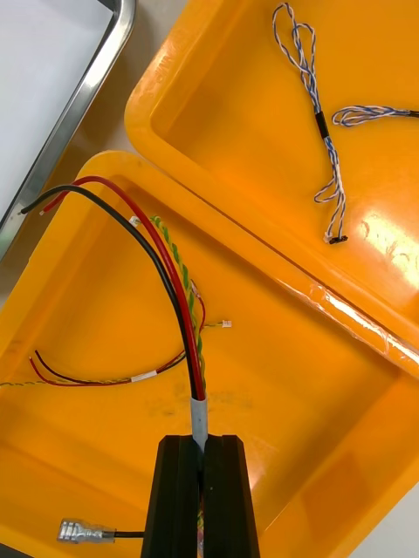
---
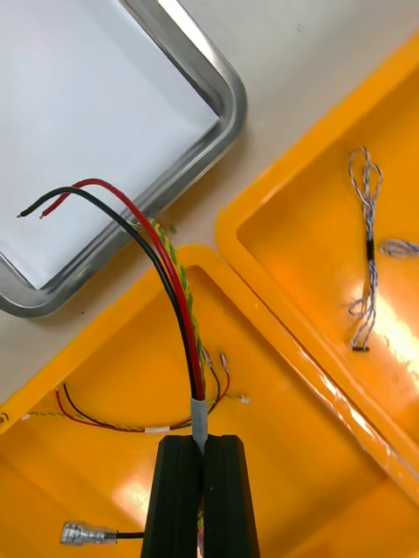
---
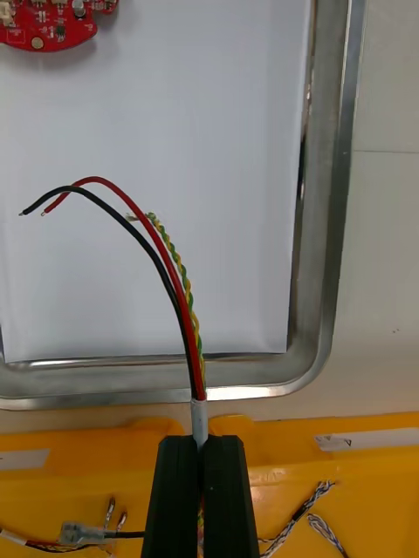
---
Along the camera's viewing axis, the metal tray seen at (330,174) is 0.22 metres out.
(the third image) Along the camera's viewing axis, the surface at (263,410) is 0.29 metres out.
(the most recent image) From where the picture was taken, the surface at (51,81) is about 0.21 metres away.
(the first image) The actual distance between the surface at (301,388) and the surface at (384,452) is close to 0.09 metres.
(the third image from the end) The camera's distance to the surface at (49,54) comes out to 0.25 metres.
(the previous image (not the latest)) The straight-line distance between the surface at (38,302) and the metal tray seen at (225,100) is 0.22 metres.
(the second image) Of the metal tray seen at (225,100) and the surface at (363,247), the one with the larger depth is the surface at (363,247).
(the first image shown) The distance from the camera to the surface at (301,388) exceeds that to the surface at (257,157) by 0.05 metres.
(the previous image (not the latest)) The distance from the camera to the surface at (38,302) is 0.28 metres.
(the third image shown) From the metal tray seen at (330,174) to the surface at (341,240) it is 0.04 metres.
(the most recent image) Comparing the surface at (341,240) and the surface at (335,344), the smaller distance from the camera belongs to the surface at (341,240).
